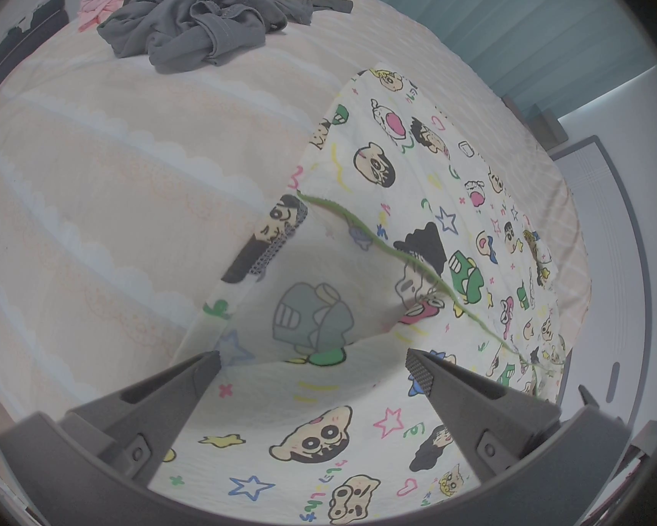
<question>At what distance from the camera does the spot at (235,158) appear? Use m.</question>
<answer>0.105 meters.</answer>
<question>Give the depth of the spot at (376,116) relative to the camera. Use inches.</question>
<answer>6.1 inches.</answer>
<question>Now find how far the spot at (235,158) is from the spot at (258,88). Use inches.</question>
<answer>3.0 inches.</answer>
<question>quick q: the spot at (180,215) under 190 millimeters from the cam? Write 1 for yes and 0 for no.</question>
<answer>1</answer>
